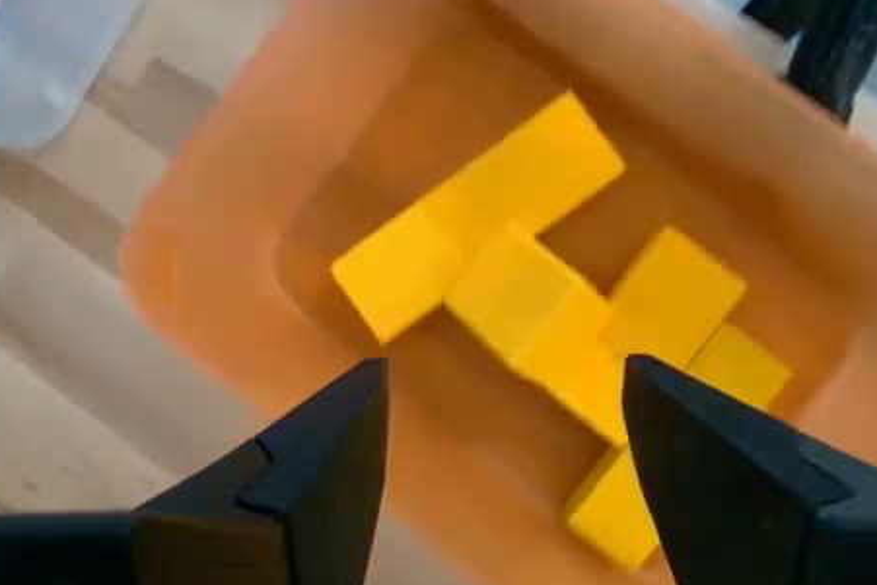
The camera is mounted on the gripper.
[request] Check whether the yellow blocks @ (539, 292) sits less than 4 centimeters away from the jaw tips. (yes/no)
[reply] No.
